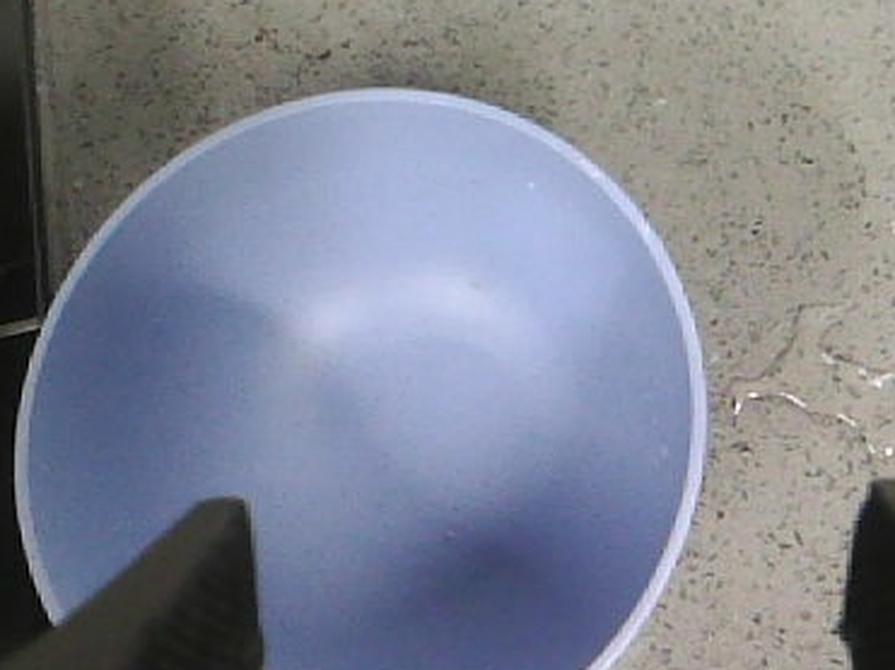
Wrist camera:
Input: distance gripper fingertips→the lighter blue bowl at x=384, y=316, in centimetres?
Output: approx 21.6 centimetres
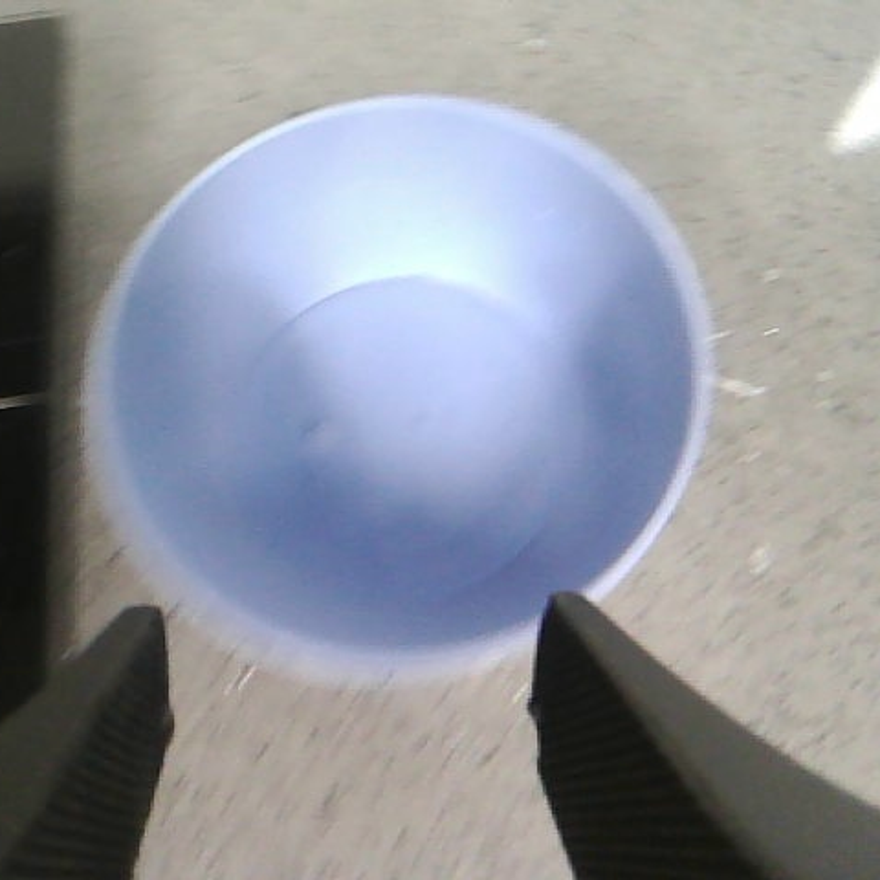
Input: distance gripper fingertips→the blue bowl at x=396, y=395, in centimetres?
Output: approx 17.6 centimetres
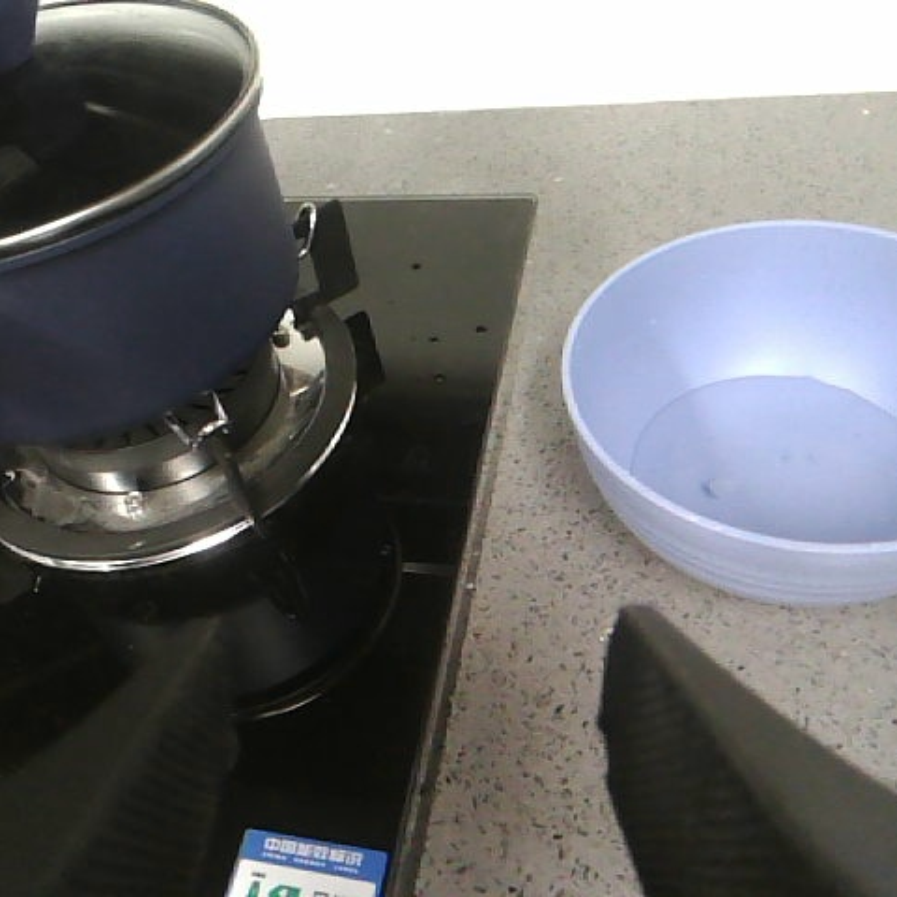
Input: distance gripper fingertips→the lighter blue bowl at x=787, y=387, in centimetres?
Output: approx 29.0 centimetres
